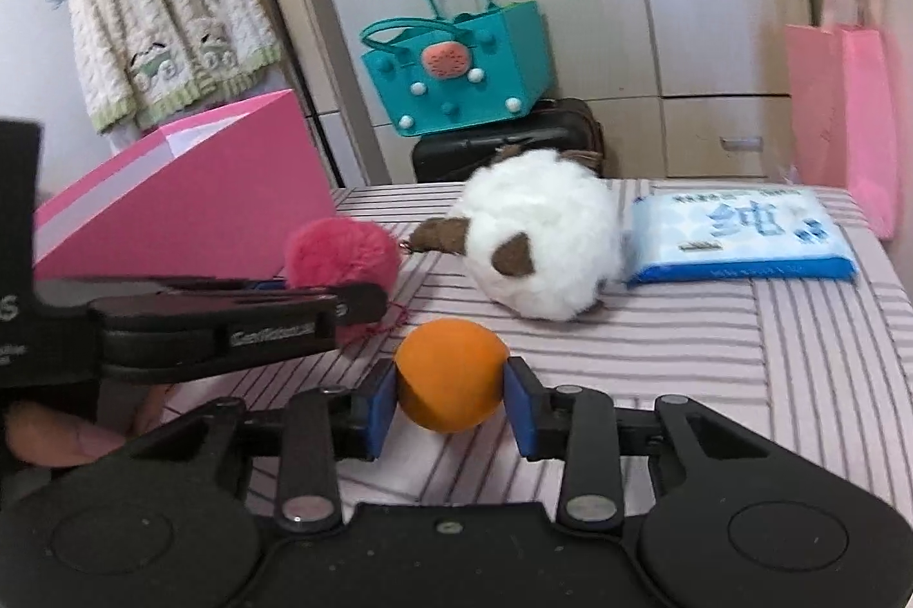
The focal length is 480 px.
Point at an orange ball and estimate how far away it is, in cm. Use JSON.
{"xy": [452, 375], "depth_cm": 13.8}
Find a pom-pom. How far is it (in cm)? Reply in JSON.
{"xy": [343, 256], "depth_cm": 22.7}
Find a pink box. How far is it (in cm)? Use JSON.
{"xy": [196, 198], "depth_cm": 26.6}
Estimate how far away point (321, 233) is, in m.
0.228
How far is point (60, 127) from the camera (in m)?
1.210
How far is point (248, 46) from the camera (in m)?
1.129
